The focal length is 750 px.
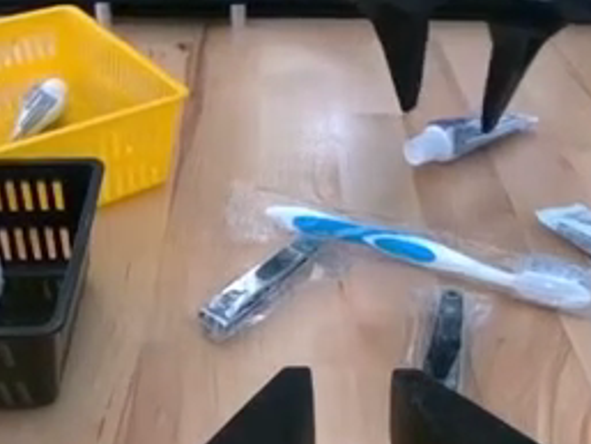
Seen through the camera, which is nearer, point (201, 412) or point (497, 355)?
point (201, 412)

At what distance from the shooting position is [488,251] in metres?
0.369

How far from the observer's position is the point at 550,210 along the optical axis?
1.280ft

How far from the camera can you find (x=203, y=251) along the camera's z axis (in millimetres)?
361

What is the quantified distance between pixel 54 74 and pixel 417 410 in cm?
43.4

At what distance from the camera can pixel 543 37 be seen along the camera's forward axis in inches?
14.45

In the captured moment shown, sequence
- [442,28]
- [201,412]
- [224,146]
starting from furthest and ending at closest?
[442,28] > [224,146] > [201,412]

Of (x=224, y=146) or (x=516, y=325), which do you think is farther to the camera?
(x=224, y=146)

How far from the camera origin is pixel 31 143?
1.093 feet

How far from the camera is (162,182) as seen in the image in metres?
0.404

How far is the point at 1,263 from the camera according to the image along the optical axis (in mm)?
341

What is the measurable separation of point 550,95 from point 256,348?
1.029ft

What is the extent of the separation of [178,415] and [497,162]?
0.255 meters

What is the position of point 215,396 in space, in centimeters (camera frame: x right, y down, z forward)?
(-3.2, 6.8, 28.6)

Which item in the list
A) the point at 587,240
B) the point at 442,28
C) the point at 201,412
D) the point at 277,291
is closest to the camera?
the point at 201,412

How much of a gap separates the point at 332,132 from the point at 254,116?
5.2cm

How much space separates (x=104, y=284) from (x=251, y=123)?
0.169 meters

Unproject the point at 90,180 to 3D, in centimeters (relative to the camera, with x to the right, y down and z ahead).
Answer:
(-8.7, -1.7, 31.9)

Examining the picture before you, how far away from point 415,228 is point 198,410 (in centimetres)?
15.8

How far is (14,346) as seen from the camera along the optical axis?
24.6 cm

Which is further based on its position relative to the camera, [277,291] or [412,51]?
[412,51]

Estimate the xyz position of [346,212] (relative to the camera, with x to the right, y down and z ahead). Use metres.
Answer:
(0.026, -0.004, 0.393)

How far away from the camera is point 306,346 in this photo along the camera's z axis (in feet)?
1.021
